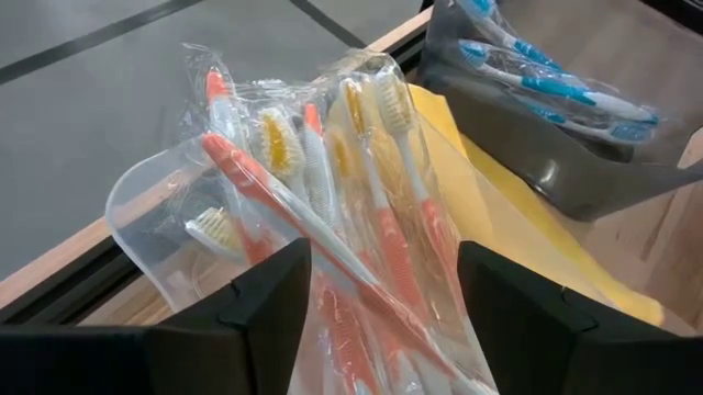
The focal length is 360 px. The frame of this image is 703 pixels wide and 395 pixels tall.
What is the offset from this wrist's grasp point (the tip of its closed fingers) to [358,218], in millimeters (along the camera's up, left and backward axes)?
(11, 8, -53)

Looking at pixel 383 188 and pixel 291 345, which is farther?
pixel 383 188

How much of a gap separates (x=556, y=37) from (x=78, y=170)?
1.358m

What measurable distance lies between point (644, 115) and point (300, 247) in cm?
31.2

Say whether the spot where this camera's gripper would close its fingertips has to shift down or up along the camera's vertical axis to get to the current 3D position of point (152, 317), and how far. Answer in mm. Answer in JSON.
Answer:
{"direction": "down", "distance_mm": 43}

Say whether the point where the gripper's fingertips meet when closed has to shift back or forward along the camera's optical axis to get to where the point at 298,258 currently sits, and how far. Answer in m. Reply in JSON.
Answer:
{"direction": "back", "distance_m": 0.019}

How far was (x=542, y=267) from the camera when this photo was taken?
0.219 metres

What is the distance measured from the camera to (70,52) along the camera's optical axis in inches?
53.71

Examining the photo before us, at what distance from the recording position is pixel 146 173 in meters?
0.140

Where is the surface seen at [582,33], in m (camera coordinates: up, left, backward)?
(0.182, -0.249, -0.383)

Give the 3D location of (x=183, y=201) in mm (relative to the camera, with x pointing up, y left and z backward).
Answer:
(0, 71, -149)

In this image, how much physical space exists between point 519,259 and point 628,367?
18.1cm

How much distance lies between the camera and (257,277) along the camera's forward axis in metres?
0.078

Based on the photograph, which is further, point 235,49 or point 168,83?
point 235,49

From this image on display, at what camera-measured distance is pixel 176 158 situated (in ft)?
0.475

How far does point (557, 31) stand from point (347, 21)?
152.6 cm

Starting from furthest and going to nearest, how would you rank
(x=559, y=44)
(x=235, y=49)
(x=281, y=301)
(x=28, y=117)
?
(x=235, y=49) → (x=28, y=117) → (x=559, y=44) → (x=281, y=301)

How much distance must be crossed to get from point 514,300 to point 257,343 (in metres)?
0.053

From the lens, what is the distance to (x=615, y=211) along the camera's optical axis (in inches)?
9.73

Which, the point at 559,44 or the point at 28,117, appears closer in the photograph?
the point at 559,44

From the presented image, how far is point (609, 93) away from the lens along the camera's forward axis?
277mm

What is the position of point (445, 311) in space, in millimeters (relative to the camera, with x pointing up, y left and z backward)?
(-54, -44, -172)

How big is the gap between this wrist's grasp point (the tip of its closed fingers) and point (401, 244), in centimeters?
6.3

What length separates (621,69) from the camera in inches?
14.25

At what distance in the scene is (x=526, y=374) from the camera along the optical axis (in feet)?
0.236

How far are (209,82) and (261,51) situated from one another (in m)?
1.546

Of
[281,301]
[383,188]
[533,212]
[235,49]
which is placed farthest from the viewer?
[235,49]
